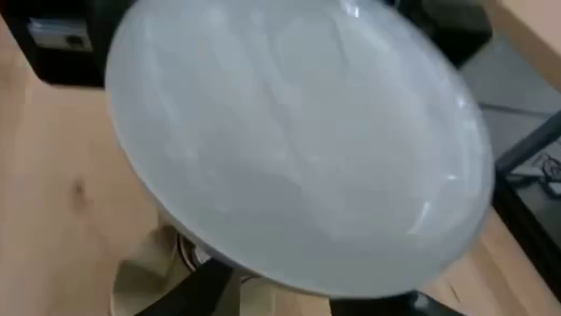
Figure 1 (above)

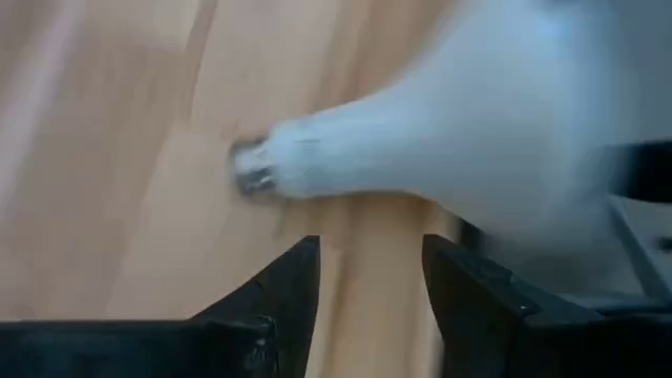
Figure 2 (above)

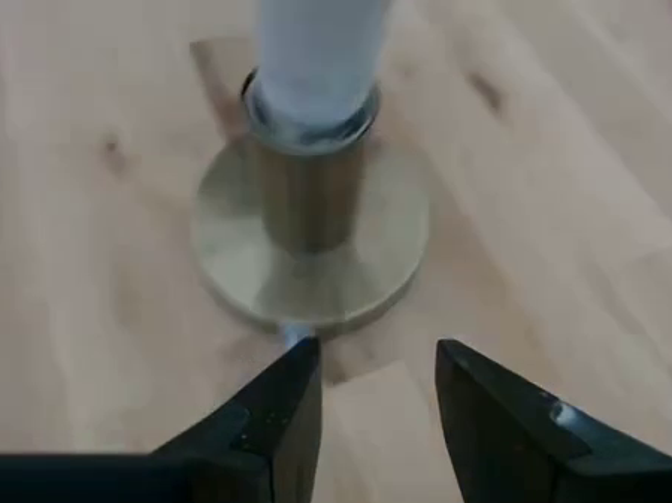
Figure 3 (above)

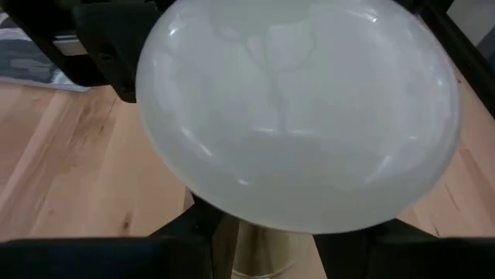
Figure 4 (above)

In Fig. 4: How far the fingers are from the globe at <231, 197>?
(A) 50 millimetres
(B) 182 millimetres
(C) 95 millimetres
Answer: (A)
